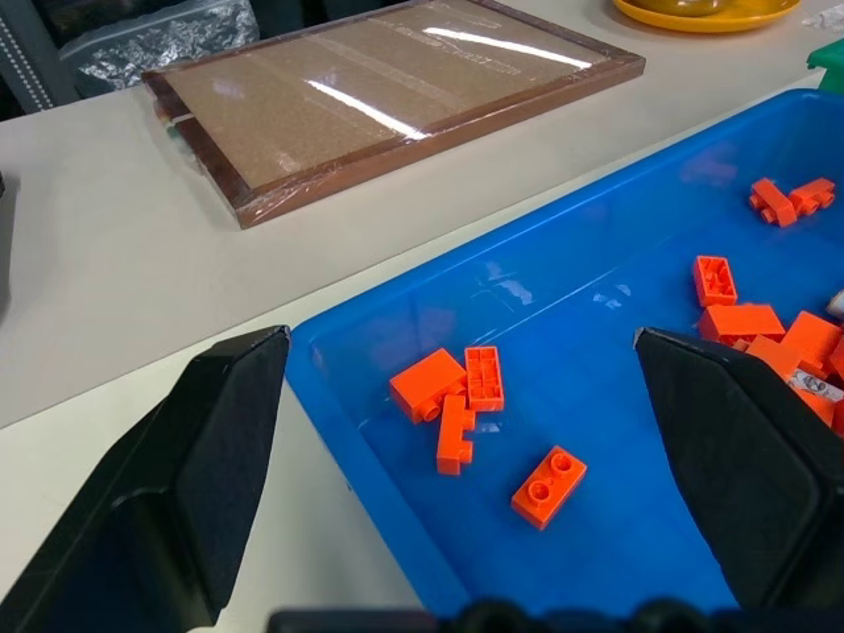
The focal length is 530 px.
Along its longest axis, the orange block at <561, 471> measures three centimetres.
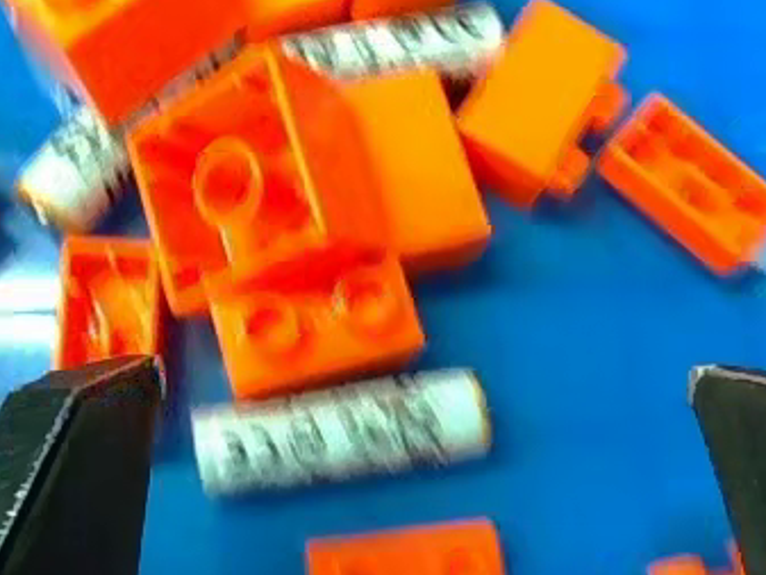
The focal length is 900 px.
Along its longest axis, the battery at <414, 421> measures five centimetres.
